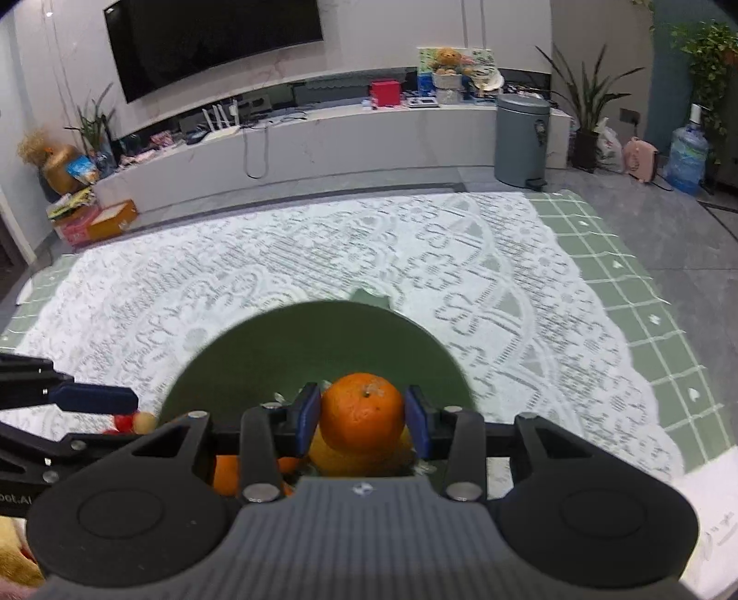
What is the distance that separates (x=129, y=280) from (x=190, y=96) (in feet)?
5.511

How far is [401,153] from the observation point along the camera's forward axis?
1542 mm

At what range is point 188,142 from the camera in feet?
5.138

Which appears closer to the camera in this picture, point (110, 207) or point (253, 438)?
point (253, 438)

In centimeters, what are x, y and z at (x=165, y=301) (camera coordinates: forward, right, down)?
(41.0, -26.4, -1.3)

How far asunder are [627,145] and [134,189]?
2.916m

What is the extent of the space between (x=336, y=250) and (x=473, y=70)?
1573mm

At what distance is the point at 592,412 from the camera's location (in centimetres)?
23.2

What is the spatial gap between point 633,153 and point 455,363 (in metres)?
2.112

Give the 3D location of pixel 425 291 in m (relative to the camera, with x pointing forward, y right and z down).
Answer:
(0.361, 0.065, -0.020)

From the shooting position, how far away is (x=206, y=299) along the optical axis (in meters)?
0.398

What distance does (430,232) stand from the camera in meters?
0.439

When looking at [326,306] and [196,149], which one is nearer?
[326,306]

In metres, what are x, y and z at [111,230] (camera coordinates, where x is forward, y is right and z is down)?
(1.618, -1.494, -0.476)

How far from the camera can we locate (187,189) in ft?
5.486

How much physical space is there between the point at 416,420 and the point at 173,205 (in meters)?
2.076

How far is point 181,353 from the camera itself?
33.7 centimetres

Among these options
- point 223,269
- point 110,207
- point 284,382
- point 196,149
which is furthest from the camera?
point 110,207

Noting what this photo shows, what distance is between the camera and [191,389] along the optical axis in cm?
21.6

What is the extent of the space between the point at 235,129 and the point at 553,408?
1853 mm

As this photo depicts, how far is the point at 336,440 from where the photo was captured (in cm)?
12.8

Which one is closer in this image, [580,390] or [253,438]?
[253,438]

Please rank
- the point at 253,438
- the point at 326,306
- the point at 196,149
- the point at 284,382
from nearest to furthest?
the point at 253,438 < the point at 326,306 < the point at 284,382 < the point at 196,149
